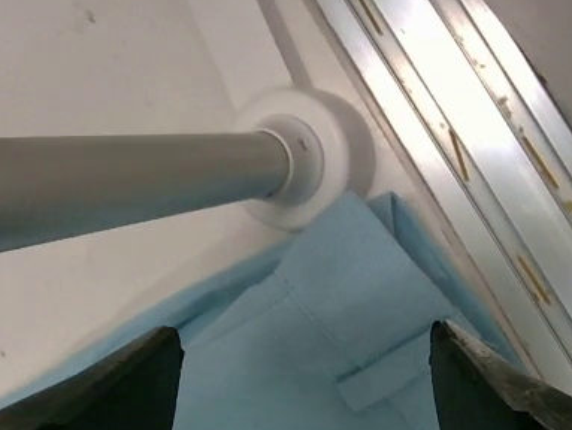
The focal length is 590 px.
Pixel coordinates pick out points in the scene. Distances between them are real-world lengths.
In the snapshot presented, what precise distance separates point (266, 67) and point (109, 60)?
0.315ft

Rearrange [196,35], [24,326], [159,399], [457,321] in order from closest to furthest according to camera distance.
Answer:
1. [159,399]
2. [457,321]
3. [196,35]
4. [24,326]

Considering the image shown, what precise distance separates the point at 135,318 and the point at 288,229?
112mm

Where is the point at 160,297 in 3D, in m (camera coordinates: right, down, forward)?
(-0.064, 0.043, 0.304)

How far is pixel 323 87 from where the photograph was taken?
0.248 meters

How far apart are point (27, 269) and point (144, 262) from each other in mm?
82

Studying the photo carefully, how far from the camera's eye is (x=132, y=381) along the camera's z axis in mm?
112

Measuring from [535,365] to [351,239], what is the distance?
0.093m

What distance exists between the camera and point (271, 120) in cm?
23.0

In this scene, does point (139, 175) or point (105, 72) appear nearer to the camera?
point (139, 175)

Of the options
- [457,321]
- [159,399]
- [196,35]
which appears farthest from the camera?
[196,35]

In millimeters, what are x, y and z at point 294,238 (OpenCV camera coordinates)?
(4, 10, 258)

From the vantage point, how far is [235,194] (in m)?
0.189

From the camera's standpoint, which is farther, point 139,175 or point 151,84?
point 151,84

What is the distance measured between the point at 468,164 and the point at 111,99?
6.94 inches

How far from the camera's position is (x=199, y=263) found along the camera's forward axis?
11.46 inches

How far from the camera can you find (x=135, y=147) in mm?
149

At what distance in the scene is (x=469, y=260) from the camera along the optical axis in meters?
0.238

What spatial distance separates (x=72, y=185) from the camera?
0.128m

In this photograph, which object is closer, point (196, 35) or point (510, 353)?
point (510, 353)

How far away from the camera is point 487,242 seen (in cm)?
23.6

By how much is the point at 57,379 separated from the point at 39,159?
25.4 centimetres

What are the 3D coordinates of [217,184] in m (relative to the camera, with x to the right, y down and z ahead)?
(-0.020, -0.009, 0.174)
